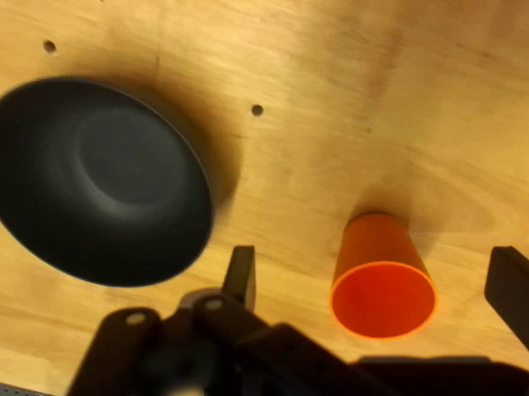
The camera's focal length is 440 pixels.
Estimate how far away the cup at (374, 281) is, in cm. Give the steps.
True span ≈ 9.8 cm
Edge pixels: (348, 224), (400, 336)
Apparent span = √((400 − 348)² + (336 − 224)²) = 123 px
Depth = focal length × true span ÷ apparent span = 440 × 9.8 ÷ 123 = 35.1 cm
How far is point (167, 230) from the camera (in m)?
0.378
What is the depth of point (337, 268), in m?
0.327
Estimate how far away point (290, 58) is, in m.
0.312
